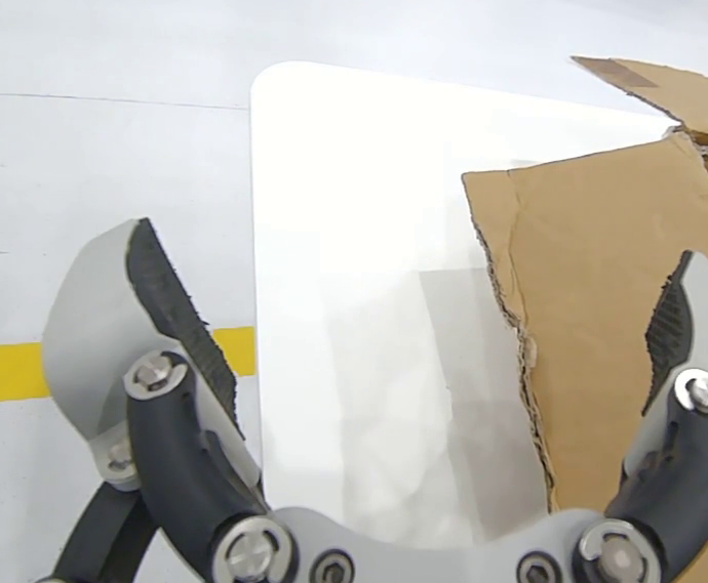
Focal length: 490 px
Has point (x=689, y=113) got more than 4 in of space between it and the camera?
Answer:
yep
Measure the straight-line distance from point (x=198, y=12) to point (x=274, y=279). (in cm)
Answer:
137.2 cm
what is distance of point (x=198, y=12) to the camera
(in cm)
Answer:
136.8 cm
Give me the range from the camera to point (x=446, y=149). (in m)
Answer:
0.400 m
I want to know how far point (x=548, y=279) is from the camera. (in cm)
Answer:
19.7 cm
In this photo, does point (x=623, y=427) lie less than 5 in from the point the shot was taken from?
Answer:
nope
